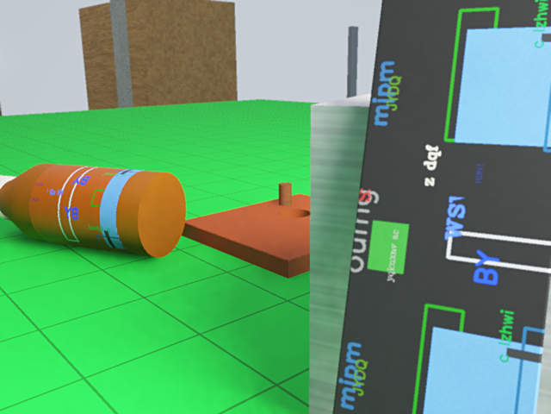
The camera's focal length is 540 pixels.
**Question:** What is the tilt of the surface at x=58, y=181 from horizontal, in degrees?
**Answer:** 40 degrees

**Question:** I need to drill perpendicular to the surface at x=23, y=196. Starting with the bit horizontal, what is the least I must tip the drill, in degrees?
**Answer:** 24 degrees

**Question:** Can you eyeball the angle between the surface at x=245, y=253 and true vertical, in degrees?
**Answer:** 0 degrees

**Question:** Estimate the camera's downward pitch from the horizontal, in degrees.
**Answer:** 15 degrees

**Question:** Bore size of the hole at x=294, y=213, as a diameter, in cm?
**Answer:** 2.4 cm

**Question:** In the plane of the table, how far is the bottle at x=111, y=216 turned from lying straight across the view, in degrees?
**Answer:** 22 degrees

